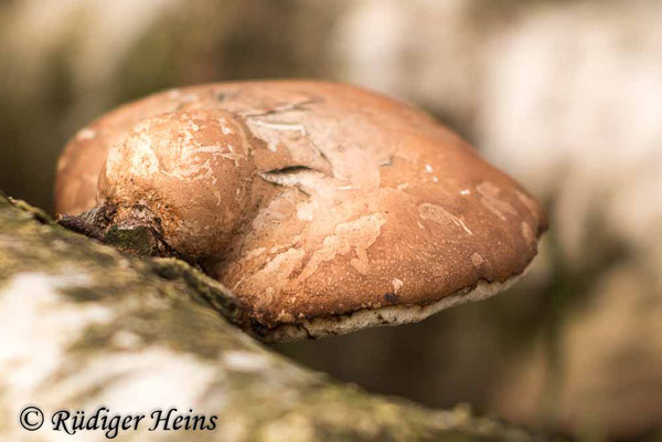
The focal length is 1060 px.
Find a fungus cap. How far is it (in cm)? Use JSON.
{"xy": [311, 200], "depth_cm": 25.6}
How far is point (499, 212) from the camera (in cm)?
27.1
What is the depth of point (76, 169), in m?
0.296
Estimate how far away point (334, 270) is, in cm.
24.5
